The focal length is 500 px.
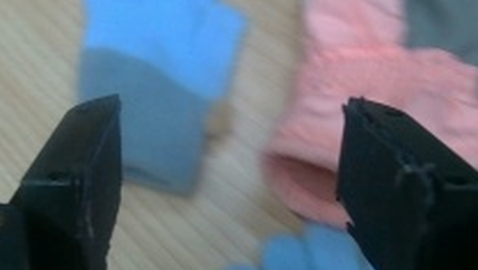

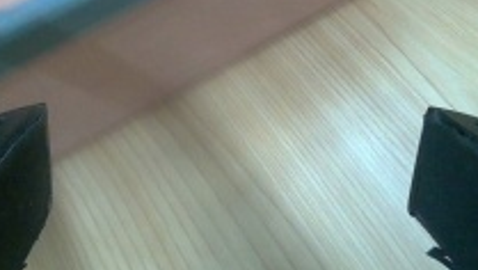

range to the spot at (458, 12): 24.7 cm
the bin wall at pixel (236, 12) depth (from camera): 21.3 cm
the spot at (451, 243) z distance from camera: 9.1 cm
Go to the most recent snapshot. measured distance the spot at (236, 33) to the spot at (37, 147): 15.3 cm
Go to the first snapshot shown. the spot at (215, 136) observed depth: 22.4 cm
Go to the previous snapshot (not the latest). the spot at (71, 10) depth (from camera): 25.5 cm
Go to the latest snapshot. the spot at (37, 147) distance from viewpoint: 8.5 cm
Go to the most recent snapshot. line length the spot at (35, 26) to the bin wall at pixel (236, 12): 8.8 cm
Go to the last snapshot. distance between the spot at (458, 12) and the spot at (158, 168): 16.0 cm
